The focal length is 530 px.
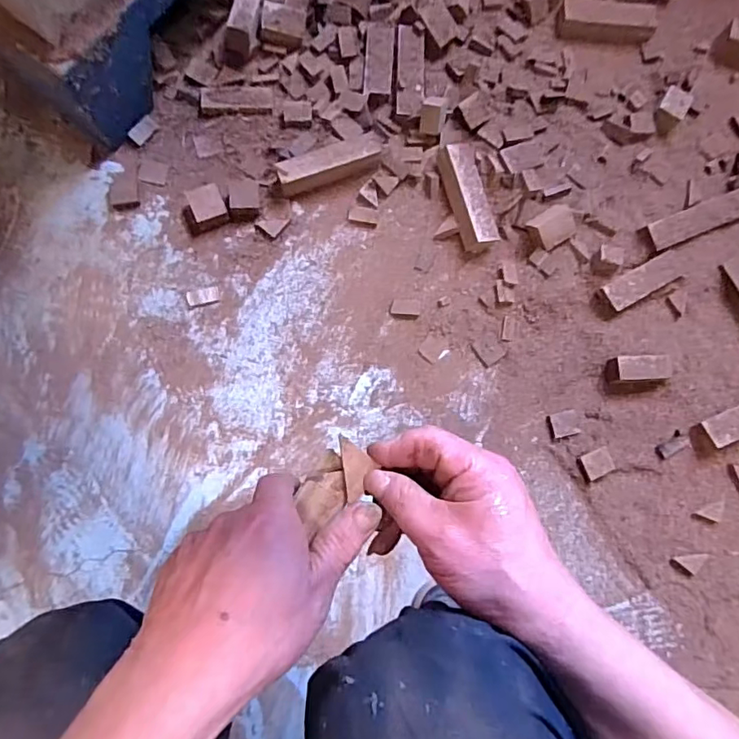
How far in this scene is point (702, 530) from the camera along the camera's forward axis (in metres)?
0.65

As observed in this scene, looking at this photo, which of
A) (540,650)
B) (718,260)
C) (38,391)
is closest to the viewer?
(540,650)

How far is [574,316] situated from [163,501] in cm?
54.5

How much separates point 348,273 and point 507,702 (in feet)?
1.72

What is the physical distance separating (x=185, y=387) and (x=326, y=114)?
391 millimetres

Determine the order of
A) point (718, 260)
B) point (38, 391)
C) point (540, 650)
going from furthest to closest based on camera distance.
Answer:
1. point (718, 260)
2. point (38, 391)
3. point (540, 650)

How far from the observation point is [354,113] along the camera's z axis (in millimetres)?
685

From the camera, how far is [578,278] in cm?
67.8

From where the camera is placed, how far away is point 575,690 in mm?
260

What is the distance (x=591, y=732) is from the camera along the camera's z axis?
0.27 m

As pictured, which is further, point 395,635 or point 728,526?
point 728,526

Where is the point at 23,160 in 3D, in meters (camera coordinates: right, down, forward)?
(-0.427, -0.257, 0.657)

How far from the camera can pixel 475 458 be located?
0.929 ft

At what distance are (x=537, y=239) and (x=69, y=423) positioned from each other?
59.9cm

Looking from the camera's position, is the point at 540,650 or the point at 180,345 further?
the point at 180,345

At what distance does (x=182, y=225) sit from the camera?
0.67 metres

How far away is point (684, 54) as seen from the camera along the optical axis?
745mm

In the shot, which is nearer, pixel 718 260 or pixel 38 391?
pixel 38 391

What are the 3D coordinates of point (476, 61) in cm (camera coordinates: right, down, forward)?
(14.4, -41.6, 71.9)

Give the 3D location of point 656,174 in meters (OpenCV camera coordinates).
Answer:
(0.383, -0.261, 0.712)

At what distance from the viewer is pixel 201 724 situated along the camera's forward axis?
0.22 metres

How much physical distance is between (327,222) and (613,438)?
1.469ft

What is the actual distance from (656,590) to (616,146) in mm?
569
